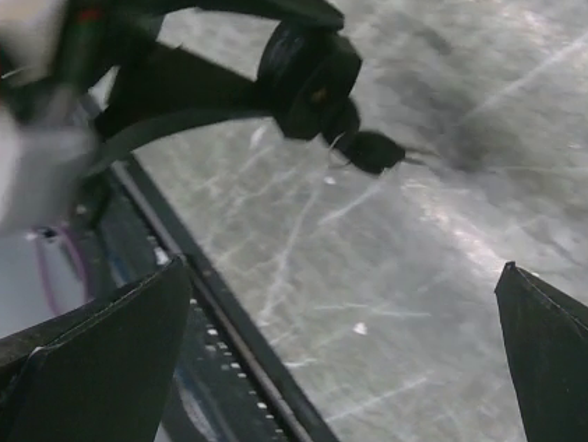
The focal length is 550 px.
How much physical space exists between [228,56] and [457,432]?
1.146 ft

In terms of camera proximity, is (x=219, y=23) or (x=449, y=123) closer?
(x=449, y=123)

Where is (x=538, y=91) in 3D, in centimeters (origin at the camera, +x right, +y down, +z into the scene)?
(13.7, -7.3, 29.3)

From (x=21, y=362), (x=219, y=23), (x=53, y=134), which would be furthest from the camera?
(x=219, y=23)

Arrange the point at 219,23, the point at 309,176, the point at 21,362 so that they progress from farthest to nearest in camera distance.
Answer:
the point at 219,23 > the point at 309,176 > the point at 21,362

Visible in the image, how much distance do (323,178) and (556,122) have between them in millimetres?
170

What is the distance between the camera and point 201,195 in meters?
0.501

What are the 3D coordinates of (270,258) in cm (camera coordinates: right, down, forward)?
(-1.8, 2.9, 43.7)

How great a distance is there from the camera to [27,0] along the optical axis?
0.187 m

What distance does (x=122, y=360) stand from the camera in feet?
0.377

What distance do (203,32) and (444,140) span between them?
0.275m

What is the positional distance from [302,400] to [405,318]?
0.380 feet

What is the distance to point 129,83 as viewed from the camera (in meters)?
0.259

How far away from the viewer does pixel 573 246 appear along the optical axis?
277 mm

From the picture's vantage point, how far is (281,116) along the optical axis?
11.18 inches

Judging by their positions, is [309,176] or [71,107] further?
[309,176]

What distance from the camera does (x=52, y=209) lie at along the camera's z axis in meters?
0.191

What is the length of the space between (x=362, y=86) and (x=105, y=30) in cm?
21.8

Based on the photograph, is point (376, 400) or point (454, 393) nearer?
point (454, 393)

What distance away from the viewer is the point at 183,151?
1.713 feet

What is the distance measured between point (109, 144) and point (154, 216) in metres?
0.331

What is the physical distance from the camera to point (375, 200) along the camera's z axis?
36.9cm

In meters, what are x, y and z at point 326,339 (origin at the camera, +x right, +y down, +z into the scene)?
(0.024, 0.084, 0.395)
